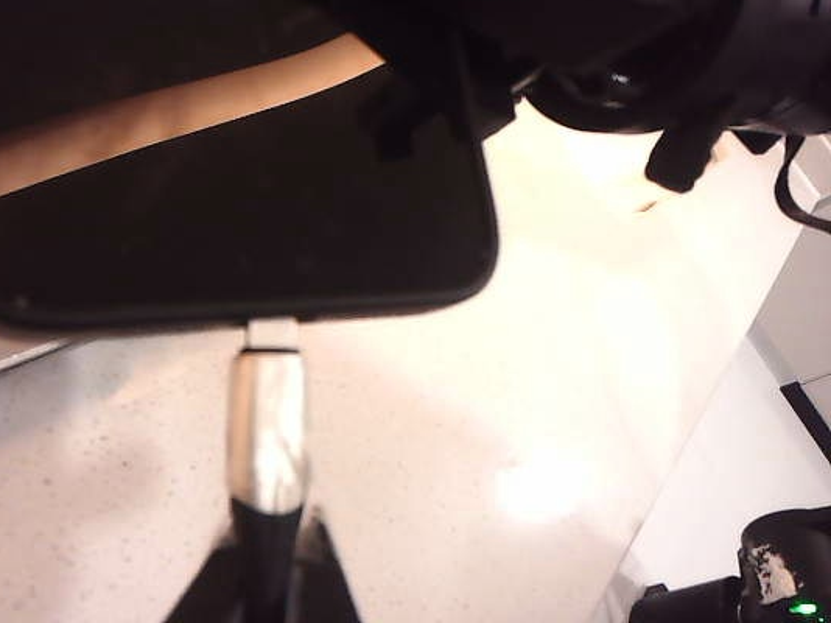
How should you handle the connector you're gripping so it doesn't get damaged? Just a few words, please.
Keep it straight; don't force it.
Is the gap between the fingertips and the black slab at [209, 109] smaller than 4 cm?
no
What distance separates the point at [273, 332] from the camera in centimeters? No need to be exact.
9 cm
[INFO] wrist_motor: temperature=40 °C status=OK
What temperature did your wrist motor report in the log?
My wrist motor reported a temperature of 40 °C.
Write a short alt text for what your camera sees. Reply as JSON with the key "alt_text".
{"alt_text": "A silver and black connector held by a gripper at the edge of a dark, flat device above a pale speckled surface."}
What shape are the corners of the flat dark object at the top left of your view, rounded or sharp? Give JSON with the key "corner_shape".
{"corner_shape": "rounded"}
